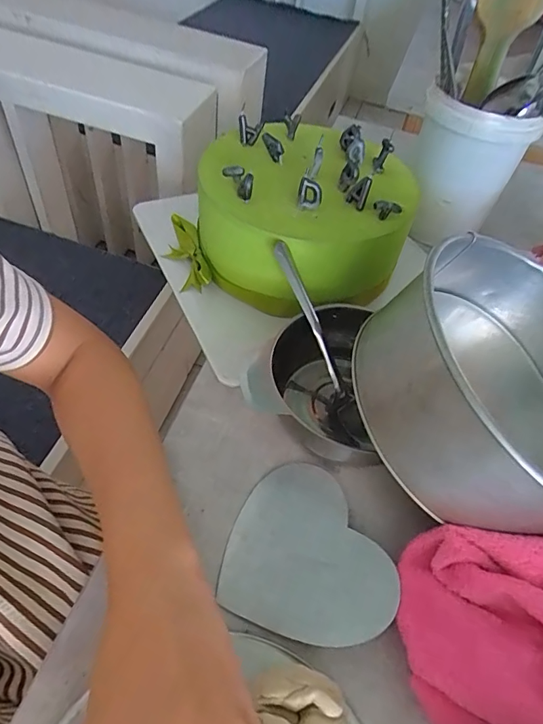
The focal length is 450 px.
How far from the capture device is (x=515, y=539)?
0.814ft

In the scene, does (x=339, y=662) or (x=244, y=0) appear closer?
(x=339, y=662)

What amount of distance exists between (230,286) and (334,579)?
0.832 feet

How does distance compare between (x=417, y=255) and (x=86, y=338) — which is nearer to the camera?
(x=86, y=338)

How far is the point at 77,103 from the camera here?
548 millimetres

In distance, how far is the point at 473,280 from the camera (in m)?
0.337

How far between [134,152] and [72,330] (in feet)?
2.381

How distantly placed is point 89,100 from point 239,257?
33.6cm

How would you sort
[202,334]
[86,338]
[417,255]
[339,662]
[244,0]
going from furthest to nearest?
[244,0] → [417,255] → [202,334] → [86,338] → [339,662]

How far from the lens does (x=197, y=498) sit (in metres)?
0.298

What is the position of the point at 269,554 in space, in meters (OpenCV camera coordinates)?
(-0.001, 0.118, 0.278)

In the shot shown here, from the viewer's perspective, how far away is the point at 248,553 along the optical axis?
10.97 inches

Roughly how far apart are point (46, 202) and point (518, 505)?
0.756m

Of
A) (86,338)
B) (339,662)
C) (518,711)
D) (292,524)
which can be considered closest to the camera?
(518,711)

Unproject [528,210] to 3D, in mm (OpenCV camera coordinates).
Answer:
(399, -235, 701)

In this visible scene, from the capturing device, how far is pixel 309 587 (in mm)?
264

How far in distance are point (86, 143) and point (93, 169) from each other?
50 mm

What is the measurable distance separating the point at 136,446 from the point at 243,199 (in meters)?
0.214

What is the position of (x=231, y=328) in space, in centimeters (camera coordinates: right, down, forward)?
(-3.4, -2.9, 38.6)

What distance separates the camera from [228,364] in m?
0.361

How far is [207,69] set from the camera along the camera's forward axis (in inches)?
25.72

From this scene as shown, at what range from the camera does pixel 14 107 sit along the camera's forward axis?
58.2 cm

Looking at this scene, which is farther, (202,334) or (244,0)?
(244,0)
